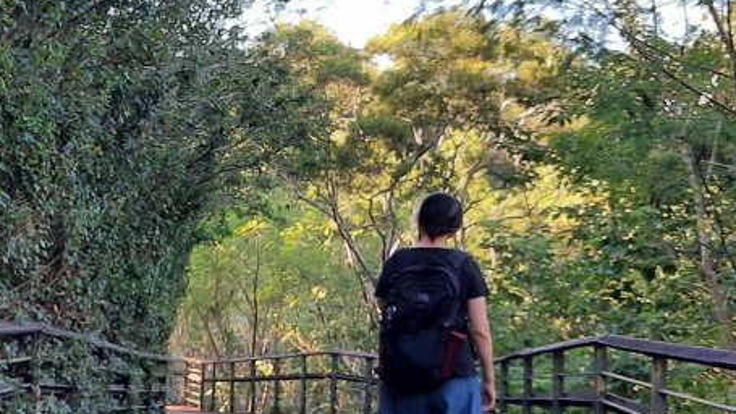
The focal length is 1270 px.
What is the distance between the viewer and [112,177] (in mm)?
10408

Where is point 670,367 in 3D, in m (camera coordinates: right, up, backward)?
(2.74, -1.47, -12.04)

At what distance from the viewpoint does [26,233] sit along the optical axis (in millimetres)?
7908

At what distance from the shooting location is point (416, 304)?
5.15 metres

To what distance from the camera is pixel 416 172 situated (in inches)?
885

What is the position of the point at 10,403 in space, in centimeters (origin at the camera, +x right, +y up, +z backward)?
(-214, -118, -746)

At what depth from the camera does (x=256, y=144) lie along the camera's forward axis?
49.9 ft

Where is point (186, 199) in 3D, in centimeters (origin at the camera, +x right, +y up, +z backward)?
(-203, 8, -1413)

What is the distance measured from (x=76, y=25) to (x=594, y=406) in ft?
13.5

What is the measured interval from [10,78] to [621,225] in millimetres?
7818

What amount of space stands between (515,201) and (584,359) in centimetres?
808

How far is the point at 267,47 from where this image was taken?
51.4ft

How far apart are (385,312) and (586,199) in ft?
32.2

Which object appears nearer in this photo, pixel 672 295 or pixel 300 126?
pixel 672 295

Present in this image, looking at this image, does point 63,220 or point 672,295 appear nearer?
point 63,220

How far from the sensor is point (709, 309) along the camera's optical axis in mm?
12987

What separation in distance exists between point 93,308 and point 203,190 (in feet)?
14.4

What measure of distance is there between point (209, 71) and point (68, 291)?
3.75 metres

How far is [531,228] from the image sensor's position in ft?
59.9

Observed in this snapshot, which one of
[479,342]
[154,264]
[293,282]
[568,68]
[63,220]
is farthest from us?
[293,282]

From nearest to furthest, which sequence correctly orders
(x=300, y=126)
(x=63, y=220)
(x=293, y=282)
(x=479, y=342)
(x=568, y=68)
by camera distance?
(x=479, y=342), (x=63, y=220), (x=568, y=68), (x=300, y=126), (x=293, y=282)

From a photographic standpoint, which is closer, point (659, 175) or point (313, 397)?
point (659, 175)

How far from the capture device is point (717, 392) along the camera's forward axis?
12618mm
